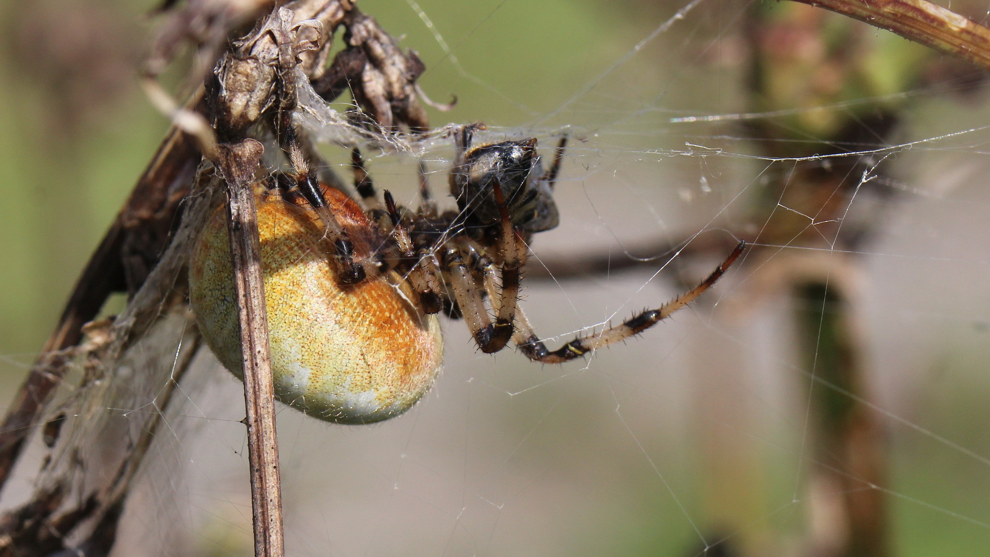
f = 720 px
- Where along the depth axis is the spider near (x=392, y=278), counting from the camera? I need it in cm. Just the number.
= 3.9
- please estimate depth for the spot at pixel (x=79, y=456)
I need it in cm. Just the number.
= 4.6
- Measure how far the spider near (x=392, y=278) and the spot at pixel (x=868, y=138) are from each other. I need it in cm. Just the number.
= 3.6
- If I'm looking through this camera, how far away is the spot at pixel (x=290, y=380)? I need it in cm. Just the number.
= 3.3
